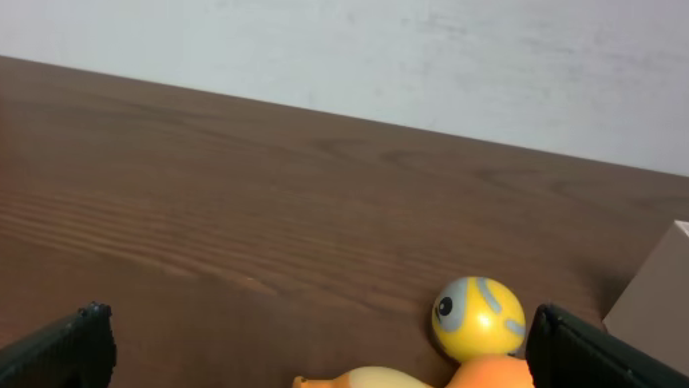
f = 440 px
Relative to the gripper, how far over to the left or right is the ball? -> Right: 9.9 cm.
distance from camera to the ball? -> 26.4 cm.
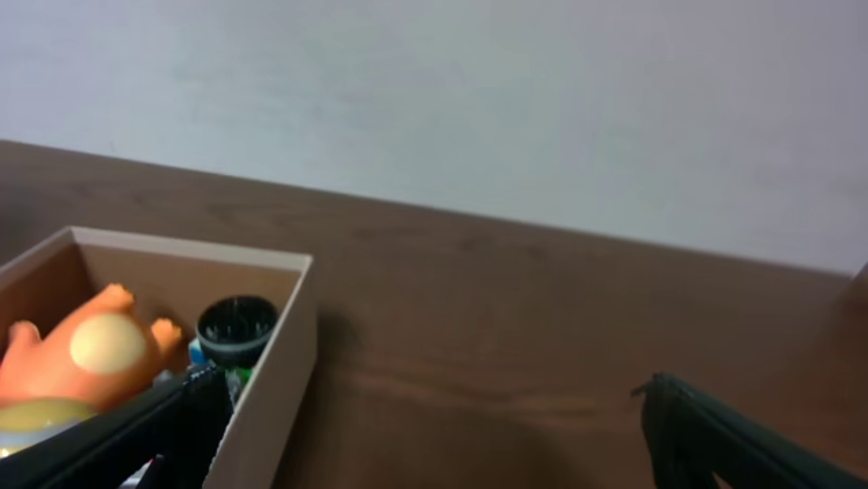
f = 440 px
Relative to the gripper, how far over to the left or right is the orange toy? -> Left: 20.1 cm.
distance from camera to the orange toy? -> 26.3 cm.
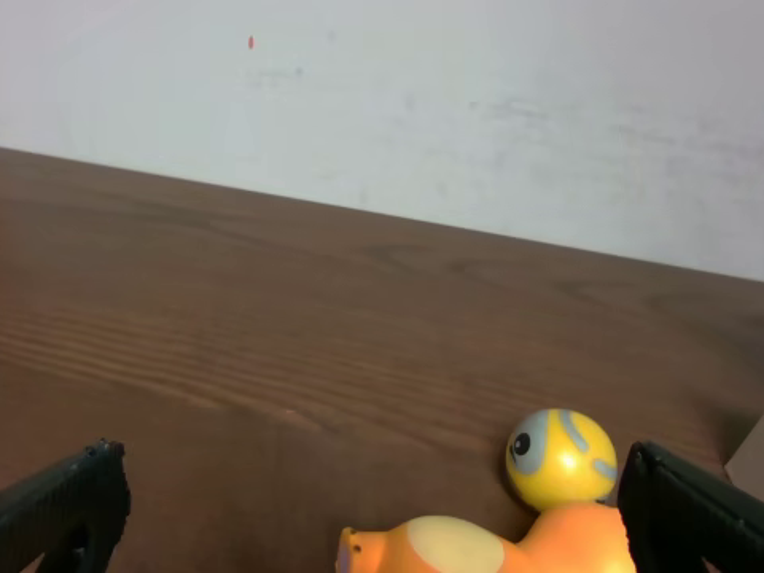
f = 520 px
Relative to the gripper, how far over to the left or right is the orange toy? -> Right: 8.8 cm.
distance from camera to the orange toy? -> 21.3 cm.
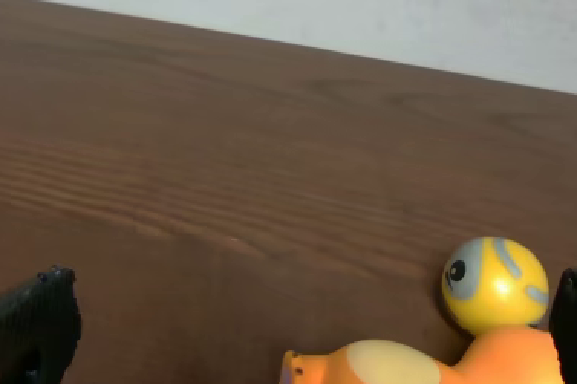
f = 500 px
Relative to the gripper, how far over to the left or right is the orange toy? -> Right: 8.8 cm.
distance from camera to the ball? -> 26.4 cm.
